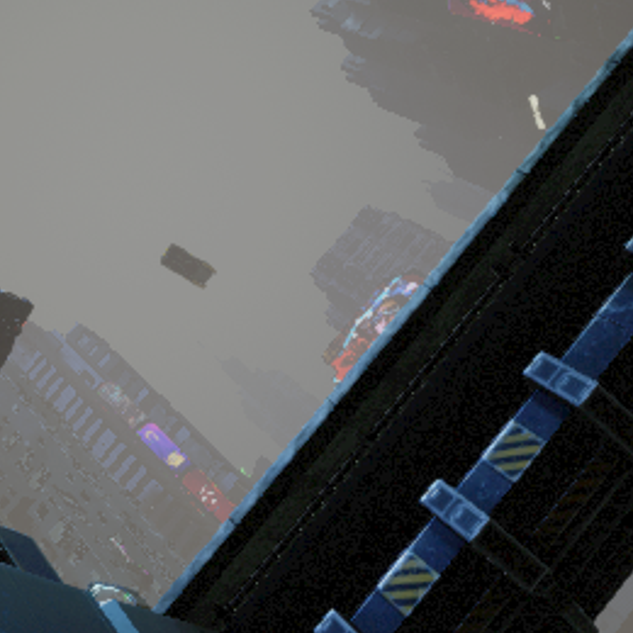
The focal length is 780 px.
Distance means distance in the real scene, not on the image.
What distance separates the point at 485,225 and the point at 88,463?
7591cm

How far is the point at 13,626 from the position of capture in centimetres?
390

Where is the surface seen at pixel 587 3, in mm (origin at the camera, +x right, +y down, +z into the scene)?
(27233, -31551, 82524)

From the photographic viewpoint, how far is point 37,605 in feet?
14.2

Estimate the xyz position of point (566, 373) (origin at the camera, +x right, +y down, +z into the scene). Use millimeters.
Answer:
(1946, 474, 6297)

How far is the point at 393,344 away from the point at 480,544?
175cm

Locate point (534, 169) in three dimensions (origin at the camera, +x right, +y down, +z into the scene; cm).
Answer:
(184, -124, 688)

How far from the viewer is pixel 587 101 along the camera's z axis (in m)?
6.78

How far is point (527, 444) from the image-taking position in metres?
6.28

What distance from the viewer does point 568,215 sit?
684cm

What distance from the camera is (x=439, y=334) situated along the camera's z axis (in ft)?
23.4

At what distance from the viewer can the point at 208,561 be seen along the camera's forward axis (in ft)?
20.1

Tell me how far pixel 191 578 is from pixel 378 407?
7.21 feet

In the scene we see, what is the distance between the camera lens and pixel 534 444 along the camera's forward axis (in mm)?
6253

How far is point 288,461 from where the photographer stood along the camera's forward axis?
20.6ft
